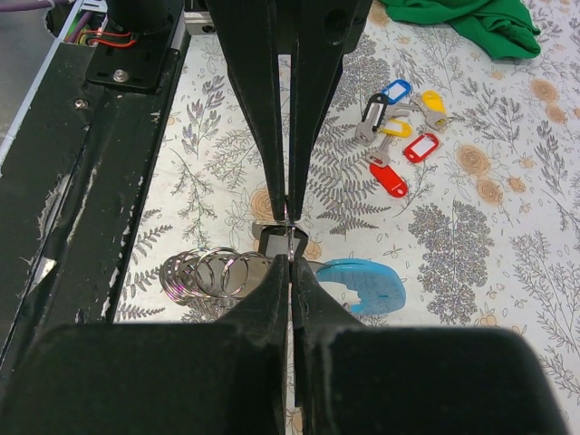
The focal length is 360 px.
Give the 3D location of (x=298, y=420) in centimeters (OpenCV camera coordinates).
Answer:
(0.1, 4.2, 7.4)

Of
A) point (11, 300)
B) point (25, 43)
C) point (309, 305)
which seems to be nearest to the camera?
point (309, 305)

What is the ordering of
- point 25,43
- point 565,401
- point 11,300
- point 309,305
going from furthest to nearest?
point 25,43 > point 565,401 > point 11,300 > point 309,305

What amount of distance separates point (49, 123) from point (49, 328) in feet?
0.632

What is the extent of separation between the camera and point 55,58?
366 mm

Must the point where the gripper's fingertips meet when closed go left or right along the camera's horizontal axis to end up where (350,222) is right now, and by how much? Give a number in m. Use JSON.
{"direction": "right", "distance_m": 0.055}

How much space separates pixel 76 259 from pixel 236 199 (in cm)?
14.3

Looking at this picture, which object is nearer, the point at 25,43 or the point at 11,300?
the point at 11,300

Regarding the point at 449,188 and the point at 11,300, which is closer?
the point at 11,300

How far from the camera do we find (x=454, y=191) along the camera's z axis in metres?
0.375

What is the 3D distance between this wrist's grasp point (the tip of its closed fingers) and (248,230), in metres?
0.178

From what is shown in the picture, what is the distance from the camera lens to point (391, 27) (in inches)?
18.61

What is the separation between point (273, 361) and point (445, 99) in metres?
0.459

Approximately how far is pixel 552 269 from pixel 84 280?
0.434 meters

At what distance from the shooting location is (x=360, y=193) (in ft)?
1.169

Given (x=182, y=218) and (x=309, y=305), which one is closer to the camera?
(x=309, y=305)

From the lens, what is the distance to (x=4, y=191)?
30.0 cm

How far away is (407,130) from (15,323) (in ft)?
1.324

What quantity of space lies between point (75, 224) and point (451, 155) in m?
0.383

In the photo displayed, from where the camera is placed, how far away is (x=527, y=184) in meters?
0.394

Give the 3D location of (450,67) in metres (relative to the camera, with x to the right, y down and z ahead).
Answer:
(0.205, -0.200, 0.457)

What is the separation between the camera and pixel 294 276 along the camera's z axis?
0.391ft

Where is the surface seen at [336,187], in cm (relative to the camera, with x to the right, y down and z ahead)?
(4.3, -3.4, 35.5)

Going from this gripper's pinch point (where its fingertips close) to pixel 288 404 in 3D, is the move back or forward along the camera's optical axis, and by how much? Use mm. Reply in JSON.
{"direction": "back", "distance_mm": 47}

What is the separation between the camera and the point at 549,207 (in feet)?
1.264

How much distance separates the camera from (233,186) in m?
0.339

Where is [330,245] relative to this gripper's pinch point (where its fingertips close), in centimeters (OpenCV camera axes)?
(3.5, 0.3, 17.9)
